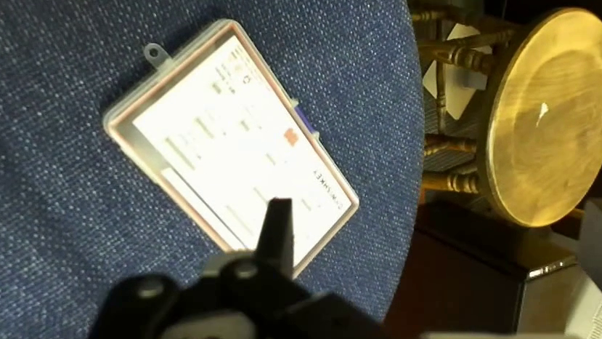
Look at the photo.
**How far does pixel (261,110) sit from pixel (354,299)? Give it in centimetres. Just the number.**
19.8

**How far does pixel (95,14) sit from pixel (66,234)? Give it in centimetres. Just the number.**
12.1

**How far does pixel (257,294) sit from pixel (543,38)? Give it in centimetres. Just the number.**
77.3

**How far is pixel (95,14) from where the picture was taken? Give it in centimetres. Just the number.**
28.5

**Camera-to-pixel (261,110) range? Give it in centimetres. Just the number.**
32.5

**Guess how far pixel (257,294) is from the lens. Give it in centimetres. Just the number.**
10.9

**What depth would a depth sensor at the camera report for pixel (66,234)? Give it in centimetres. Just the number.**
30.6

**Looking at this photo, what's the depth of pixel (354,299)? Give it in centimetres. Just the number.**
44.3

